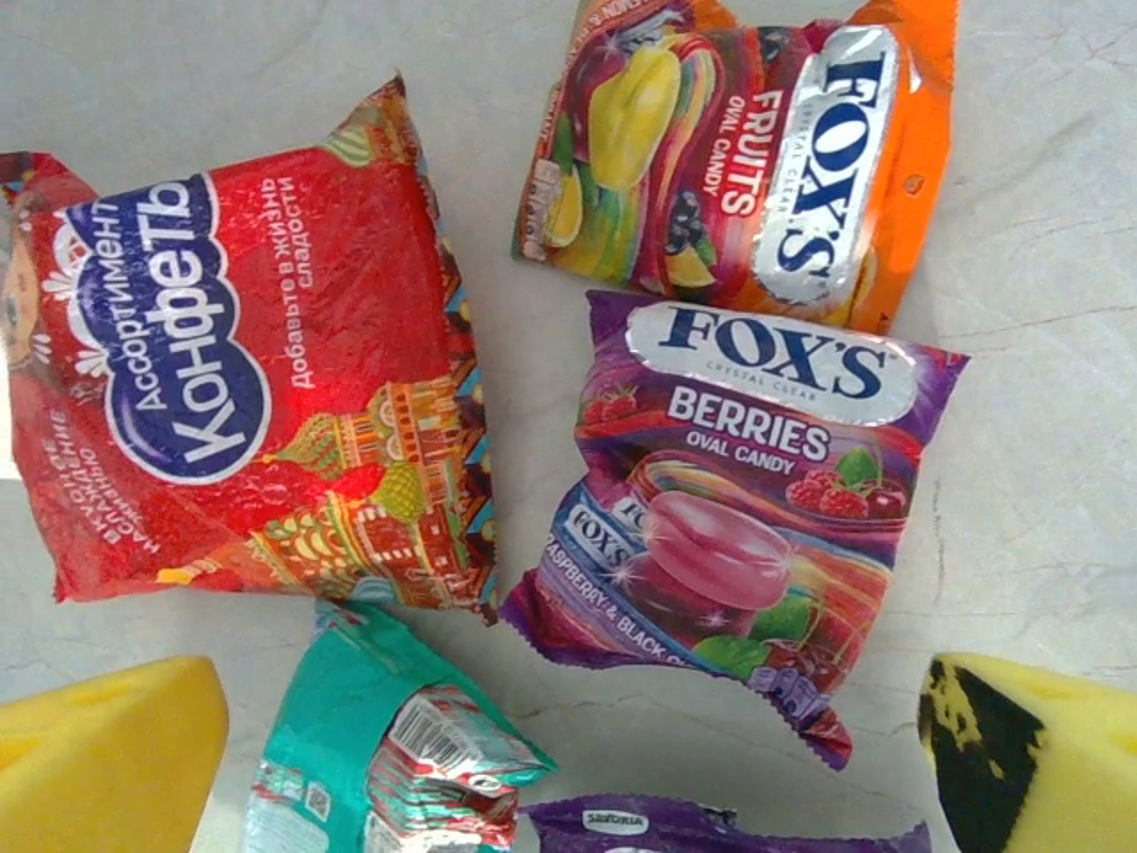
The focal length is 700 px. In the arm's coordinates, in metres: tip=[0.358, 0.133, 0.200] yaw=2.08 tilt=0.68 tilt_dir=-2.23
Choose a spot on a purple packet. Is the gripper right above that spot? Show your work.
Purple packet: at (606, 821)
Going straight down, the gripper lands at: (699, 602)
Gap right in the picture ≈ -0.040 m
Gap up in the picture ≈ -0.082 m
Picture right, in the arm's axes = (cos(yaw), sin(yaw)) = (cos(2.08), sin(2.08)) = (-0.487, 0.873)
Picture up, in the arm's axes = (-sin(yaw), cos(yaw)) = (-0.873, -0.487)
Move = gap right × picture right + gap up × picture up = -0.040 × (-0.487, 0.873) + (-0.082) × (-0.873, -0.487) = (0.091, 0.005) m
Goal = tip + move = (0.358, 0.133) + (0.091, 0.005) = (0.449, 0.138) m
Length of the move = √(0.091² + 0.005²) = 0.091 m
Lined up (within 0.02 m)? 0.091 ≥ 0.02, so no
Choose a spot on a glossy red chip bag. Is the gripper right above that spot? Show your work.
Glossy red chip bag: at (242, 365)
Going straight down, the gripper lands at: (699, 602)
Gap right in the picture ≈ -0.163 m
Gap up in the picture ≈ 0.085 m
Picture right, in the arm's axes = (cos(yaw), sin(yaw)) = (cos(2.08), sin(2.08)) = (-0.487, 0.873)
Picture up, in the arm's axes = (-sin(yaw), cos(yaw)) = (-0.873, -0.487)
Move = gap right × picture right + gap up × picture up = -0.163 × (-0.487, 0.873) + 0.085 × (-0.873, -0.487) = (0.005, -0.184) m
Goal = tip + move = (0.358, 0.133) + (0.005, -0.184) = (0.363, -0.051) m
Length of the move = √(0.005² + (-0.184)²) = 0.184 m
Lined up (within 0.02 m)? 0.184 ≥ 0.02, so no
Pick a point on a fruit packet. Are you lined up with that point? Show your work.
Fruit packet: at (723, 541)
Going straight down, the gripper lands at: (699, 602)
Gap right in the picture ≈ 0.008 m
Gap up in the picture ≈ 0.018 m
Picture right, in the arm's axes = (cos(yaw), sin(yaw)) = (cos(2.08), sin(2.08)) = (-0.487, 0.873)
Picture up, in the arm's axes = (-sin(yaw), cos(yaw)) = (-0.873, -0.487)
Move = gap right × picture right + gap up × picture up = 0.008 × (-0.487, 0.873) + 0.018 × (-0.873, -0.487) = (-0.020, -0.002) m
Goal = tip + move = (0.358, 0.133) + (-0.020, -0.002) = (0.338, 0.131) m
Length of the move = √((-0.020)² + (-0.002)²) = 0.02010 m
Lined up (within 0.02 m)? 0.02010 ≥ 0.02, so no
